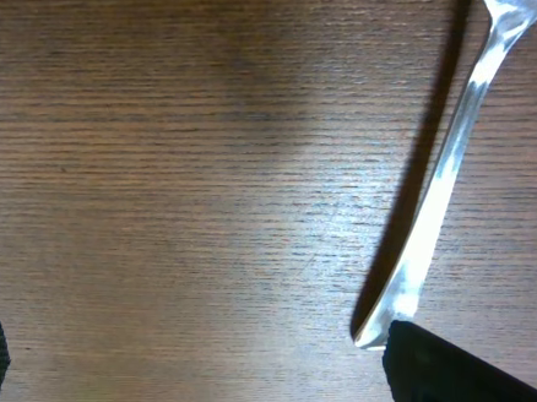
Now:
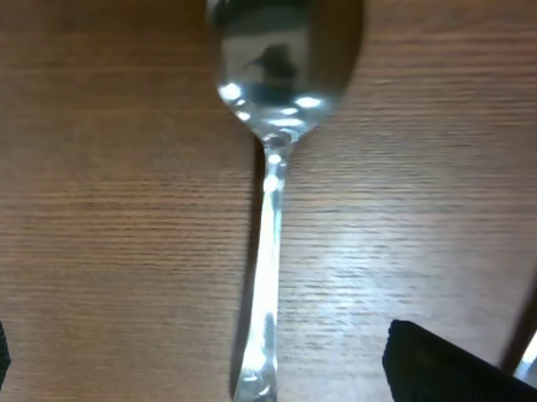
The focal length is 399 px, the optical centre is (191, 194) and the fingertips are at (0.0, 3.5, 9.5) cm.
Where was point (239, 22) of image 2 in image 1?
out of view
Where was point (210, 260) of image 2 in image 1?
[360, 180]
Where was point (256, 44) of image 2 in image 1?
out of view
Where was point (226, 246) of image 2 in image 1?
[384, 164]
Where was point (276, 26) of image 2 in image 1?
out of view
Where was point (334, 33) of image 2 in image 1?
out of view
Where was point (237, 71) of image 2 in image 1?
out of view
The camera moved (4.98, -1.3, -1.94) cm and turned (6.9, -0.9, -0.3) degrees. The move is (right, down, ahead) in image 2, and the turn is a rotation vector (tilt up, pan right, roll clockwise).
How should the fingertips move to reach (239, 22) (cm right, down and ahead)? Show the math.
Match in image 1: out of view, so can't triangulate
Depth by eye ≈ 10.6 cm
Right of the camera = (x - centre x) · depth / focal length = (239 - 191) · 10.6 / 399 = 1.3 cm
Down from the camera = (y - centre y) · depth / focal length = (22 - 194) · 10.6 / 399 = -4.6 cm
Offset = (right, down, depth) - fingertips = (1.3, -4.6, 10.6) - (0.0, 3.5, 9.5) = (1.3, -8.1, 1.1) cm
Between the fingers? no
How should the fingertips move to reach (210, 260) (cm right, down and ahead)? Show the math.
Match in image 1: (360, 180)
Lens distortion: small
Without the rotation = (360, 180) rotated by (-6.9, 0.9, 0.3) degrees = (368, 229)
Parallax in x = 368 - 210 = 158 px
Pixels from centre = 368 - 191 = 177 px
Depth = (focal length · move right - pixels from centre · move ahead) / parallax = (399 · 4.98 - 177 · (-1.94)) / 158 = (1987.02 - (-343.38)) / 158 = 2330.4 / 158 = 14.7 cm
Right of the camera = (x - centre x) · depth / focal length = (210 - 191) · 14.7 / 399 = 0.7 cm
Down from the camera = (y - centre y) · depth / focal length = (260 - 194) · 14.7 / 399 = 2.4 cm
Offset = (right, down, depth) - fingertips = (0.7, 2.4, 14.7) - (0.0, 3.5, 9.5) = (0.7, -1.1, 5.2) cm
Between the fingers? no
